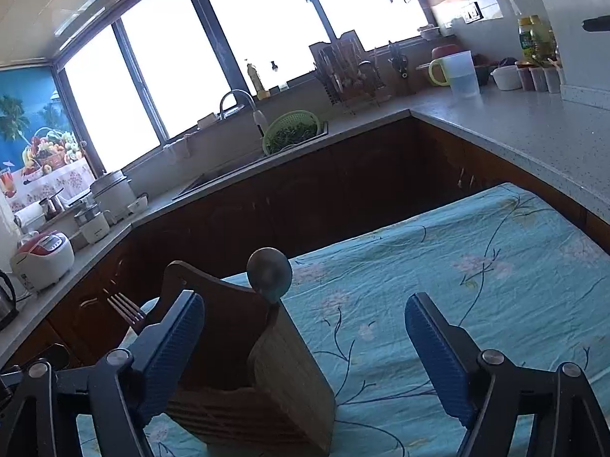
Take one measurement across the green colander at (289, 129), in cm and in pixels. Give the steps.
Physical size ~ 30.1 cm
Opposite edges: (262, 140), (317, 118)
Apparent size = sqrt((317 - 262)**2 + (140 - 118)**2) = 59 px
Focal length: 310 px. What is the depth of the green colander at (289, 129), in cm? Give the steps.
Depth = focal length * physical size / apparent size = 310 * 30.1 / 59 = 158.2 cm
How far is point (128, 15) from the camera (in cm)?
164.6
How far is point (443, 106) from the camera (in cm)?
93.8
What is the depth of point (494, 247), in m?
0.342
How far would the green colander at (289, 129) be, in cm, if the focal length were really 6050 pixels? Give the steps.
Depth = focal length * physical size / apparent size = 6050 * 30.1 / 59 = 3086.5 cm
